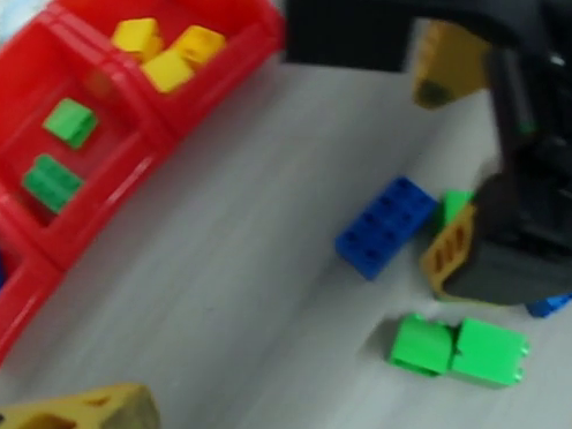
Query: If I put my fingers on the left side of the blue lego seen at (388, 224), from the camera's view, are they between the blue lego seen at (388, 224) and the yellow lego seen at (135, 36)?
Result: yes
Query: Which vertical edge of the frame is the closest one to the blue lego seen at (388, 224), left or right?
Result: right
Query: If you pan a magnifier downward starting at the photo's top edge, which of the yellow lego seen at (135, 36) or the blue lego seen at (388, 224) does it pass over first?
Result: the yellow lego
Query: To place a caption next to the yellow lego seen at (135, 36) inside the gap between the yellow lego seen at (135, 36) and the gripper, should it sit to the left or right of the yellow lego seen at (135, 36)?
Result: right
